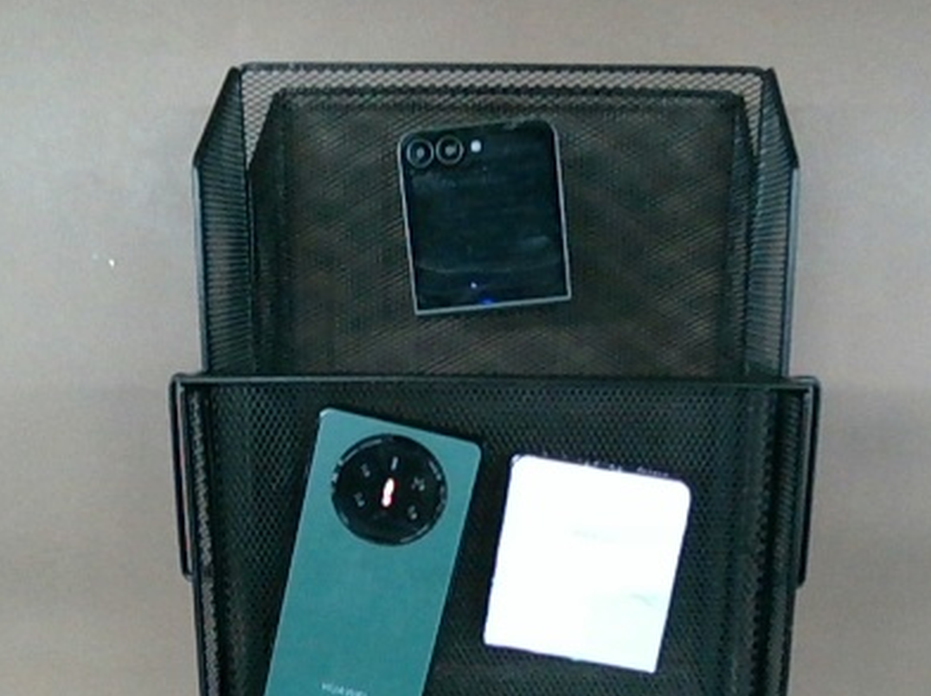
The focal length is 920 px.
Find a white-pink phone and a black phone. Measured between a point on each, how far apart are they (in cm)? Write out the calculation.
White-pink phone: at (591, 562), depth ≈ 38.0 cm
Black phone: at (484, 218), depth ≈ 41.9 cm
Gap in the image plane ≈ 15.8 cm
Depth gap = 41.9 - 38.0 = 3.9 cm
Distance = sqrt(gap in the image plane^2 + depth gap^2) = sqrt(15.8^2 + 3.9^2) = 16.3 cm
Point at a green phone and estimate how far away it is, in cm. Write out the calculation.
Pixel: (373, 590)
Edge pixels: (289, 572), (443, 609)
Span in pixels = sqrt((443 - 289)^2 + (609 - 572)^2) = 158 px
Physical span ≈ 6.8 cm
Distance = focal length * physical span / span in pixels = 920 * 6.8 / 158 = 39.6 cm
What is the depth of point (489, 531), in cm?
40.1
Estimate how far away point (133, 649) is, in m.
0.548
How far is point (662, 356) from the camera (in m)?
0.504
